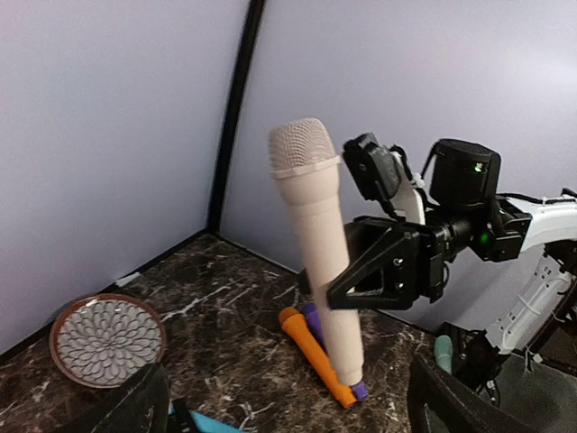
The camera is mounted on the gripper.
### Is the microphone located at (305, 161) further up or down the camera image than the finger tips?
up

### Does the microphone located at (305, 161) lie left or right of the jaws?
right

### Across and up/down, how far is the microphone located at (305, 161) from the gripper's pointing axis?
right: 1.1 cm and up: 4.4 cm

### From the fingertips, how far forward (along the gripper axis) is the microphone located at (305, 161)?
11.3 cm

